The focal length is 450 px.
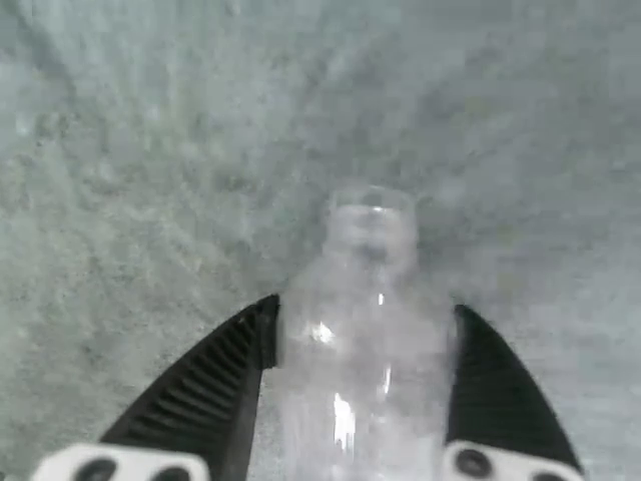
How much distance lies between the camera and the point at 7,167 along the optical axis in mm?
117

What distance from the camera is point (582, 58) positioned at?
0.10 meters

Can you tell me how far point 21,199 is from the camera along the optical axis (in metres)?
0.12

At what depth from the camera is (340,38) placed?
0.10 metres

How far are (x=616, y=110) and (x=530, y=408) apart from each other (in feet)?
0.23

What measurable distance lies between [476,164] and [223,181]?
0.209 ft

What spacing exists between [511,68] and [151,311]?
0.12 meters

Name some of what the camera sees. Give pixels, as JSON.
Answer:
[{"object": "clear bottle", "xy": [366, 402]}]

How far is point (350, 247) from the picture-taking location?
11.5 centimetres

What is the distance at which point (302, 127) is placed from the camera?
11.0 centimetres

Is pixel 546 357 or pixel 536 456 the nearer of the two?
pixel 536 456

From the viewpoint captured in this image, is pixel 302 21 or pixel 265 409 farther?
pixel 265 409

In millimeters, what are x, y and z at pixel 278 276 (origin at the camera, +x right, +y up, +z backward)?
(-15, -10, -126)

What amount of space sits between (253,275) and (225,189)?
26mm

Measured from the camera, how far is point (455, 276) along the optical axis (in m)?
0.12

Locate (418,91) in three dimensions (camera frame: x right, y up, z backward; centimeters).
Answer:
(2.0, 3.5, -10.5)

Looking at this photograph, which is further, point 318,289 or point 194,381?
point 318,289

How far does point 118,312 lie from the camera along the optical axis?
5.32 inches
